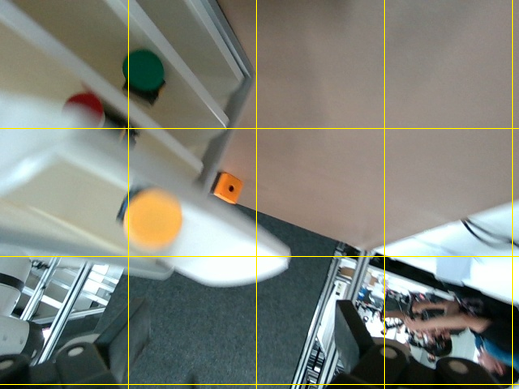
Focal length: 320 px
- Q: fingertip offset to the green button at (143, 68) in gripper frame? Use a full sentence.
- Getting the fingertips onto the green button at (143, 68) requires moving 106 mm left, 177 mm up and 160 mm forward.
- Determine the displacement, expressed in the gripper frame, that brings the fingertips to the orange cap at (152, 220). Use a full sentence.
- Using the gripper's own axes, the move from the fingertips to the orange cap at (152, 220) is 64 mm left, 43 mm up and 52 mm forward.
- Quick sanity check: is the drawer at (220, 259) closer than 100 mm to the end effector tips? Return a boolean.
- false
